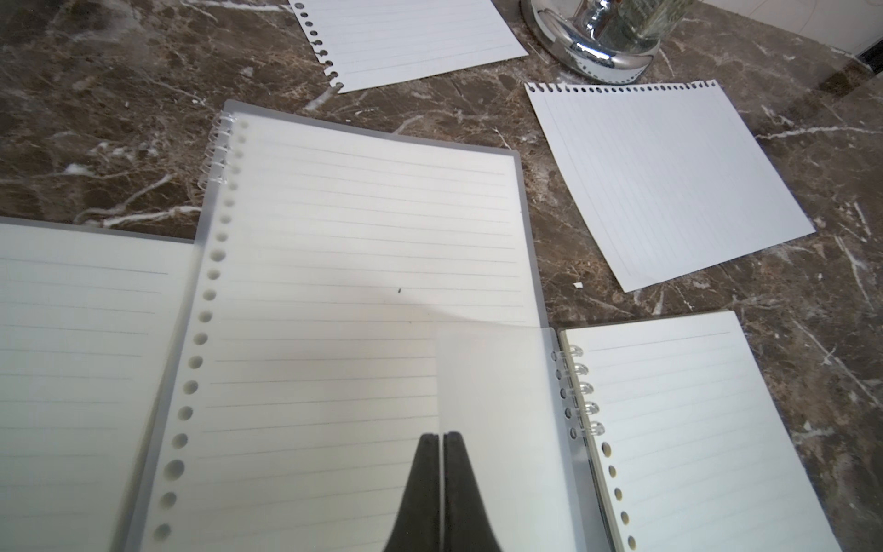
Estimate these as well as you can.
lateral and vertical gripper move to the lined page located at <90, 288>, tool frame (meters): 0.15 left, 0.02 up
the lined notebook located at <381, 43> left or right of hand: left
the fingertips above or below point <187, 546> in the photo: above
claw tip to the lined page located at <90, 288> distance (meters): 0.17
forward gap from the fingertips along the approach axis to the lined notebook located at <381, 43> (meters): 0.23
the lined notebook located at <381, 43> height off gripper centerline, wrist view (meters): 0.13 up
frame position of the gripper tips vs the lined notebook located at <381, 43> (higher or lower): lower
